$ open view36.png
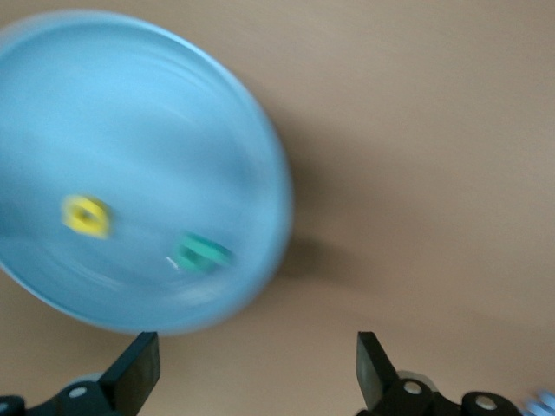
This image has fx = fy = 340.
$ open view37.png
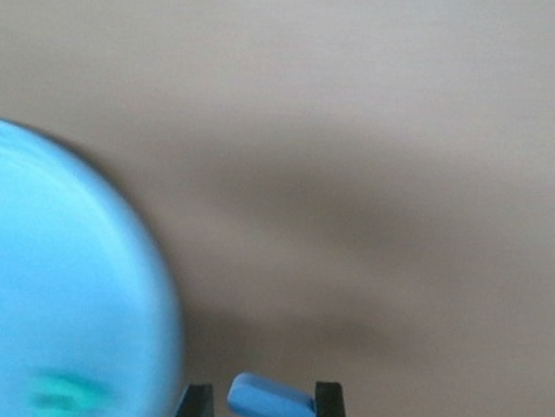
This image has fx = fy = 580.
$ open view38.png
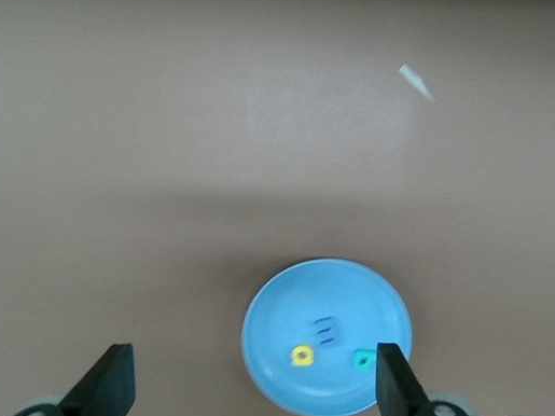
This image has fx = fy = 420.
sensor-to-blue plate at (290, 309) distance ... 20.1 inches
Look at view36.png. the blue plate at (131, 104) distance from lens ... 8.0 inches
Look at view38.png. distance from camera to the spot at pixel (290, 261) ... 20.0 inches
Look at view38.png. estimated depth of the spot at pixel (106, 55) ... 18.8 inches
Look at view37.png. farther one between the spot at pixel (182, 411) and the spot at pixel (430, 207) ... the spot at pixel (430, 207)
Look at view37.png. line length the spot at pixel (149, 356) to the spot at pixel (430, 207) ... 5.8 inches
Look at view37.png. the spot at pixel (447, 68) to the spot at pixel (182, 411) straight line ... 6.8 inches
